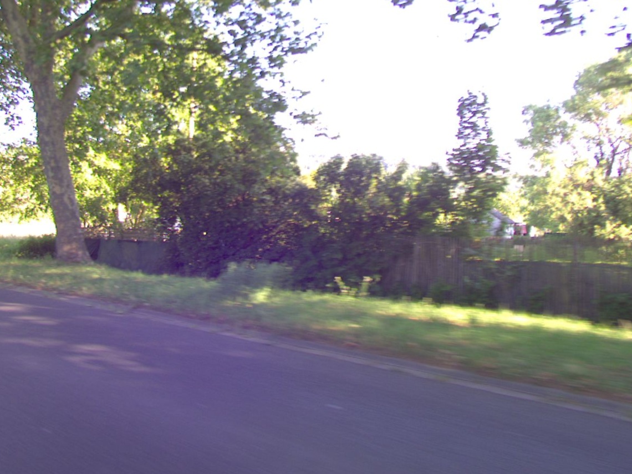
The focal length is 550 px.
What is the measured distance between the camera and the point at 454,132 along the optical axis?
48.8ft

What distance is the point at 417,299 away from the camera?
47.7ft

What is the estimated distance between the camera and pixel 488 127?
579 inches

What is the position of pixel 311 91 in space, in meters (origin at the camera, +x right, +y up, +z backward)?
(-0.10, 3.14, -12.18)

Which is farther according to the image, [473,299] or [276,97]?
[473,299]

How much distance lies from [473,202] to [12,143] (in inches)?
897

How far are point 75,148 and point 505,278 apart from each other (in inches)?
508

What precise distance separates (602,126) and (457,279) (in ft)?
107

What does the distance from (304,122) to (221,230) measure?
6.20 metres

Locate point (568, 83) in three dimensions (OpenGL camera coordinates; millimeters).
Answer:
(19015, 11262, -42471)

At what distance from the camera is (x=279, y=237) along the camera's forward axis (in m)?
17.2

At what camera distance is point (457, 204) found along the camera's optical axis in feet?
45.9

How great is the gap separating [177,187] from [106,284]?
28.8ft

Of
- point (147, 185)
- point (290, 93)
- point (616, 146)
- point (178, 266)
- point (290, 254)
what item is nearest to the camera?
point (290, 93)

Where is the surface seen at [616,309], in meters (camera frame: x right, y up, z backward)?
(6.11, -1.41, -11.85)

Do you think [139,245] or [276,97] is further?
[139,245]

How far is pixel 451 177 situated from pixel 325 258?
4.19 meters

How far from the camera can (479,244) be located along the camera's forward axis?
14043 mm

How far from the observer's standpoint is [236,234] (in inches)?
671

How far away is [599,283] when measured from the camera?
12264 mm

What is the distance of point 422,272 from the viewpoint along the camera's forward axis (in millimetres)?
14773

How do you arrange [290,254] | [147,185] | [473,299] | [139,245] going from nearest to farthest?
[473,299]
[290,254]
[147,185]
[139,245]

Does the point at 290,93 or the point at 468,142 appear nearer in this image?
the point at 290,93
